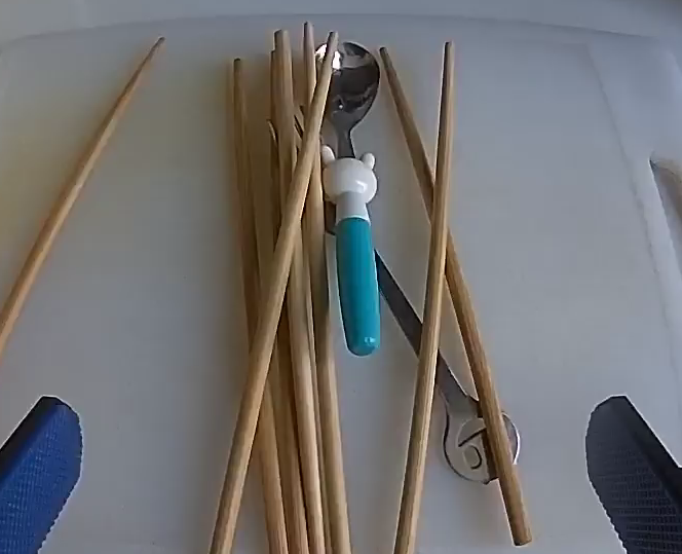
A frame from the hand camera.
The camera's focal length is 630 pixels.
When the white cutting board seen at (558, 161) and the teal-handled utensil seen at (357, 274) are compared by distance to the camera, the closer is the teal-handled utensil.
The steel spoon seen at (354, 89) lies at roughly 11.1 inches from the camera.
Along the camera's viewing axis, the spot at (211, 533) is 8.5 inches out.
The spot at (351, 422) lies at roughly 9.2 inches from the camera.
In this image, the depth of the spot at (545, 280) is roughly 10.3 inches.
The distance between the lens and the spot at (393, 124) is 11.5 inches.
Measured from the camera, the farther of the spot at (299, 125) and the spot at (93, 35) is the spot at (93, 35).
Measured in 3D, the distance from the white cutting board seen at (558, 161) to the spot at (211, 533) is 8.8 inches.
